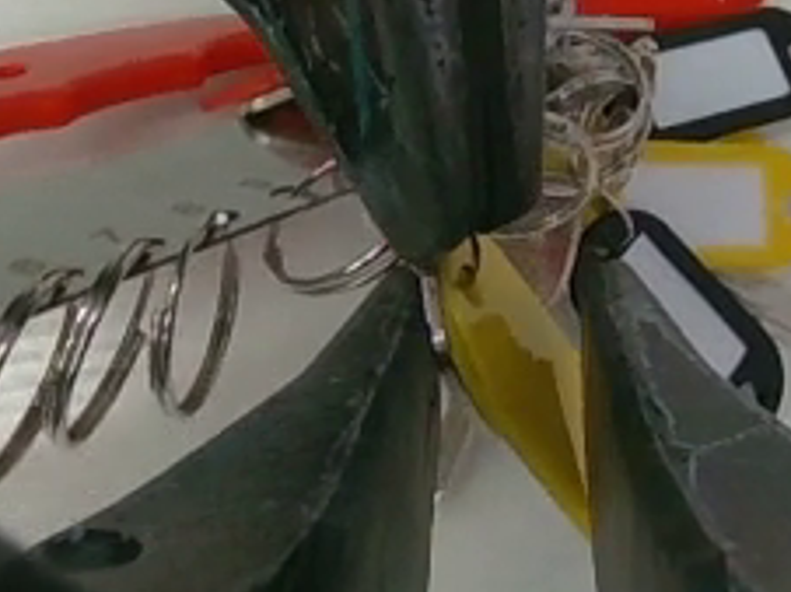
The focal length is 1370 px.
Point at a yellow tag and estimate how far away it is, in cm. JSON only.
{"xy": [733, 197], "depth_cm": 24.3}
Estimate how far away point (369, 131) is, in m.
0.122
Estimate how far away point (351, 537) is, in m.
0.078
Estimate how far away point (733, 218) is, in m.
0.241
